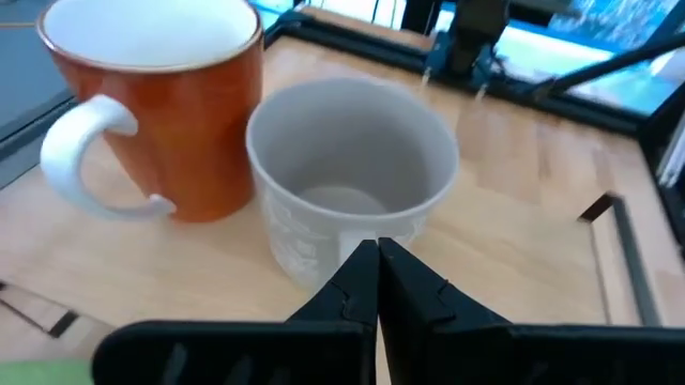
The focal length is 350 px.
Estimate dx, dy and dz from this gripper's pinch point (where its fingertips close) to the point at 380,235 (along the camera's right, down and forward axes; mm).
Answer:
(6, -1, 51)

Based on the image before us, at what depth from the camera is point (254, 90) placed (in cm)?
18.2

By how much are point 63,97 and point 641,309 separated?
1.358 feet

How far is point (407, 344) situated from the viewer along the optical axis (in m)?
0.070

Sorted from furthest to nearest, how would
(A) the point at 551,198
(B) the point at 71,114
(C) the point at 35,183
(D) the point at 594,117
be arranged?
(D) the point at 594,117 → (A) the point at 551,198 → (C) the point at 35,183 → (B) the point at 71,114

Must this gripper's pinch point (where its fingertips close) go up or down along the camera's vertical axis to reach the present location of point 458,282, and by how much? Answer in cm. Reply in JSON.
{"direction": "down", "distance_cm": 3.9}

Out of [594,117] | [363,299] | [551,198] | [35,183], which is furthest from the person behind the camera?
[594,117]

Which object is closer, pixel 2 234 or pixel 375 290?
pixel 375 290

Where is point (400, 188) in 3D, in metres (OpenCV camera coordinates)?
(0.038, -0.005, 0.240)

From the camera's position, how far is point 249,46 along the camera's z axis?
160mm

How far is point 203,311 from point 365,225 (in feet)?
0.380

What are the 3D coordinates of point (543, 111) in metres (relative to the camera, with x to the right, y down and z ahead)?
(0.385, -0.164, 0.670)

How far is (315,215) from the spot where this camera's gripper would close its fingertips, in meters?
0.046

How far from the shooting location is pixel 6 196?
225mm

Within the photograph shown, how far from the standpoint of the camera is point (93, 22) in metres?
0.170

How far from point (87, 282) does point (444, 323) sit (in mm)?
220

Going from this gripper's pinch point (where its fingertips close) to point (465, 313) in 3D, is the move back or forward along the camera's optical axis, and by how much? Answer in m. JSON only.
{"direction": "back", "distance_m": 0.049}

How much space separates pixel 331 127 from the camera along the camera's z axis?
0.225 metres

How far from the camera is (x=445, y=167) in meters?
0.191

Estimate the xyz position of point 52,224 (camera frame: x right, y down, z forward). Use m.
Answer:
(-0.187, 0.018, 0.219)

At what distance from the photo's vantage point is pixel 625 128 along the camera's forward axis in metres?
0.649

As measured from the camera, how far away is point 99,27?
17.3 centimetres

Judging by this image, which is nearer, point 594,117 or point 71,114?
point 71,114

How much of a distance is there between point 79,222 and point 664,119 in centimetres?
84.5

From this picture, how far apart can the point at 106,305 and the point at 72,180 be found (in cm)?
9.3

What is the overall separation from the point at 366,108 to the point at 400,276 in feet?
0.516

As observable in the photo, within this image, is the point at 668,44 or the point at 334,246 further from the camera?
the point at 668,44
